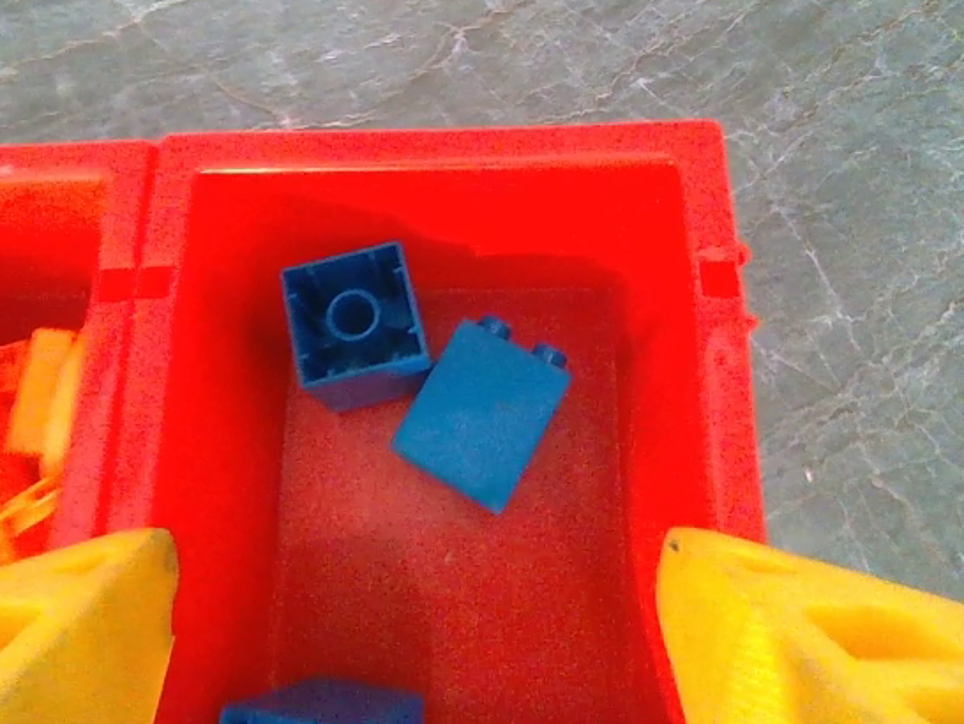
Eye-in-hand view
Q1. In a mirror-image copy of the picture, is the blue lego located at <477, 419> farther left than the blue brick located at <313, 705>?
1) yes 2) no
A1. 1

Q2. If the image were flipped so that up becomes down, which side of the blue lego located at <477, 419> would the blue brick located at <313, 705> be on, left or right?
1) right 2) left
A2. 2

